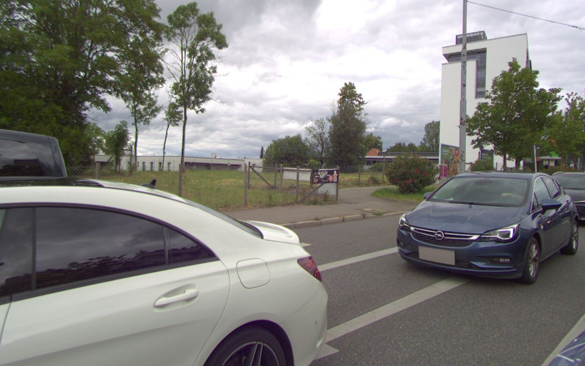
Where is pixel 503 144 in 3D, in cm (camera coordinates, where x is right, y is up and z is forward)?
(1471, 263, 2821)

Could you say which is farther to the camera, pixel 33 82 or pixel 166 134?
pixel 166 134

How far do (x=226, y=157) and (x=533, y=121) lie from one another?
46370 mm

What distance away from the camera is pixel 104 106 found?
74.0 ft

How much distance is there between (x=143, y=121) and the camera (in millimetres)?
37961

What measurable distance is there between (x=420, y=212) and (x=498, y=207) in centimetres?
99

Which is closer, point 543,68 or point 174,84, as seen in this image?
point 543,68

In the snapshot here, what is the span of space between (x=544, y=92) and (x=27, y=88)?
103 feet

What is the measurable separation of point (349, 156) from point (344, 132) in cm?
495

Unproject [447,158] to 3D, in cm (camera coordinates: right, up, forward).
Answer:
(1300, 203, 3354)

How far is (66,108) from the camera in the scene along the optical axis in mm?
23297

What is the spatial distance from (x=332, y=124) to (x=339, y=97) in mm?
6287

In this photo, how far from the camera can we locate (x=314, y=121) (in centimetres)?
5994

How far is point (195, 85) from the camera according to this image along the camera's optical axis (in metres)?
31.9

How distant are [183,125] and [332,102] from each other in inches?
1351

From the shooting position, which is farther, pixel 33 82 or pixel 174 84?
pixel 174 84

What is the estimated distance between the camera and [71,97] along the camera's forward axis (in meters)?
23.9

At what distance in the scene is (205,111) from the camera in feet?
105

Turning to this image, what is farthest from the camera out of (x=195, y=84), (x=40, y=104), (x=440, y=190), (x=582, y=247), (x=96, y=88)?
(x=195, y=84)

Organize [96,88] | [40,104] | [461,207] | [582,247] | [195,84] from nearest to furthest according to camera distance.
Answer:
1. [461,207]
2. [582,247]
3. [40,104]
4. [96,88]
5. [195,84]

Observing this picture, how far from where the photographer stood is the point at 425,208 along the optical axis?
6175 mm

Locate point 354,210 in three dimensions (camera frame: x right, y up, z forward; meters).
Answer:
(1.94, -0.84, 12.47)

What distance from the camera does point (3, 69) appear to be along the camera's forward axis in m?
20.3
